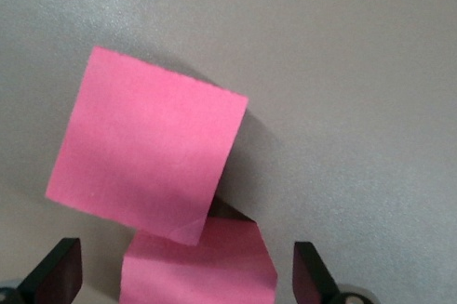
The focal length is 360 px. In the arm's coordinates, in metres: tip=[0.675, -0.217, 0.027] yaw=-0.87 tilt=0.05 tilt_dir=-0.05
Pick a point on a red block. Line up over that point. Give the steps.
Red block: pixel (199, 292)
Going straight down, the gripper lands at: (187, 260)
Error right in the picture ~ 0.005 m
Error up in the picture ~ 0.000 m
Picture right, in the arm's axes = (cos(yaw), sin(yaw)) = (cos(-0.87), sin(-0.87)) = (0.645, -0.764)
Picture up, in the arm's axes = (-sin(yaw), cos(yaw)) = (0.764, 0.645)
Move = error right * picture right + error up * picture up = 0.005 * (0.645, -0.764) + 0.000 * (0.764, 0.645) = (0.003, -0.004) m
New position = tip + move = (0.675, -0.217) + (0.003, -0.004) = (0.678, -0.221) m
Distance to move = sqrt(0.003**2 + (-0.004)**2) = 0.005 m
Already lined up (within 0.02 m)? 0.005 < 0.02, so yes
